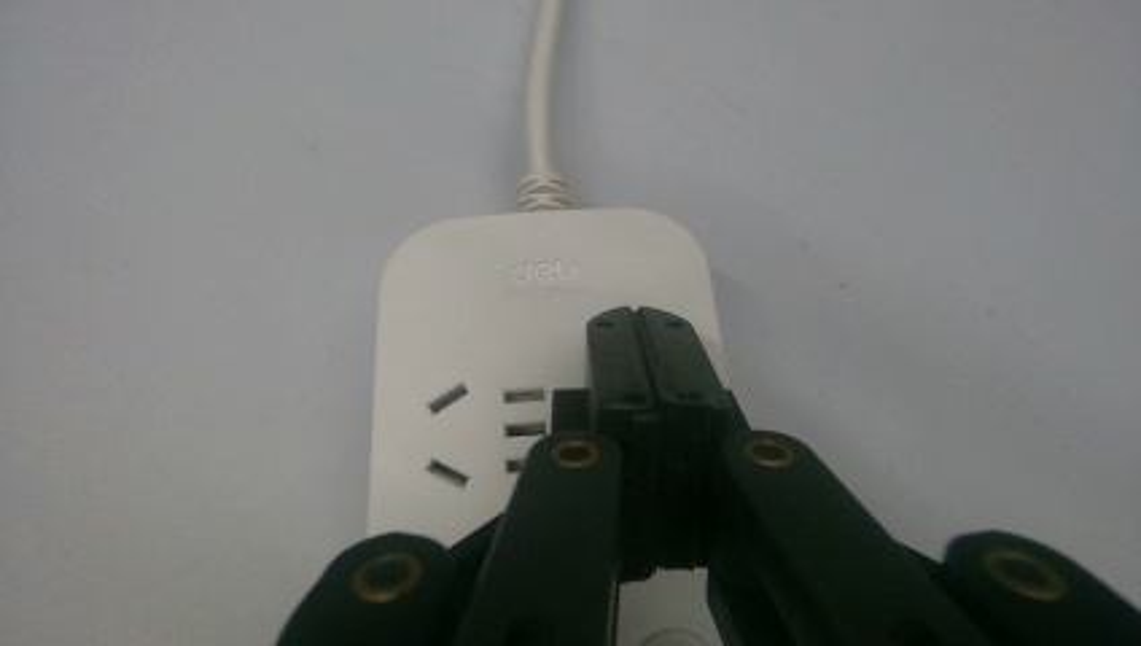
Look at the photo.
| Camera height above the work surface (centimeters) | 14.1 |
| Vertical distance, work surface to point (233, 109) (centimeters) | 0.0 |
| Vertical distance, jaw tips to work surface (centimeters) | 3.4 |
